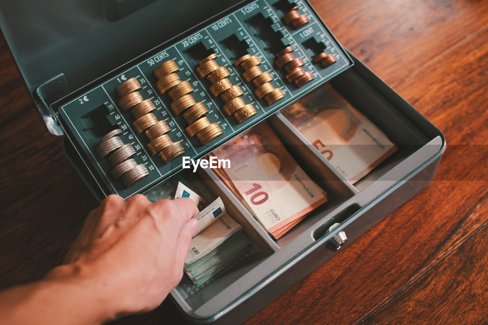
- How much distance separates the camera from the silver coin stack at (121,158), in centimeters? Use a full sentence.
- Along the camera's viewing axis, the silver coin stack at (121,158) is 59.6 centimeters out.
